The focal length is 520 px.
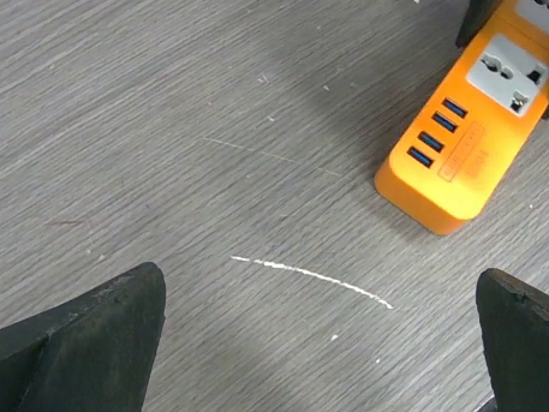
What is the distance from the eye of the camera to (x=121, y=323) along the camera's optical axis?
12.1 centimetres

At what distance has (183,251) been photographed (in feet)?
0.81

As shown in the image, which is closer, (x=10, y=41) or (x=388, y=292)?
(x=388, y=292)

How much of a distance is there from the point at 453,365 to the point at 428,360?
0.041 ft

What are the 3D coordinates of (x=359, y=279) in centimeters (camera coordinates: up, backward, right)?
(-3.5, -24.8, 4.1)

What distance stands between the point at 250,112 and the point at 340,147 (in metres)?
0.05

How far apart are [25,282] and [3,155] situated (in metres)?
0.06

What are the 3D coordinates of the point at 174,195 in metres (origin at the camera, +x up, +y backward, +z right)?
(0.005, -0.255, -0.047)

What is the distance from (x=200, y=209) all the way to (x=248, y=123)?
0.166 ft

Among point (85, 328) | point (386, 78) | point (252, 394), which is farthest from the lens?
point (386, 78)

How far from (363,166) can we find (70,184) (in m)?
0.14

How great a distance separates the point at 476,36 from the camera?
0.813 feet

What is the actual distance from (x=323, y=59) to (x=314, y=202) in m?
0.08

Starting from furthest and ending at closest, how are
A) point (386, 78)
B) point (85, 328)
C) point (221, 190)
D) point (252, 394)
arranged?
point (386, 78) > point (221, 190) > point (252, 394) > point (85, 328)

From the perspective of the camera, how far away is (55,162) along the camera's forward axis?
10.14 inches

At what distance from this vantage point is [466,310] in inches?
9.65

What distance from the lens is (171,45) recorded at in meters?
0.28

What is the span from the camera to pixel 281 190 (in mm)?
258

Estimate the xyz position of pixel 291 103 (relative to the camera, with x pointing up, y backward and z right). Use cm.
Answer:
(5.3, -27.1, 0.9)

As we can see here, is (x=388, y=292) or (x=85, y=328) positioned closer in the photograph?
(x=85, y=328)

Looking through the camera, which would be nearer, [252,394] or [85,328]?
[85,328]

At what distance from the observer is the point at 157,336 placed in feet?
0.48

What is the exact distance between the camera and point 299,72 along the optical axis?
0.905ft
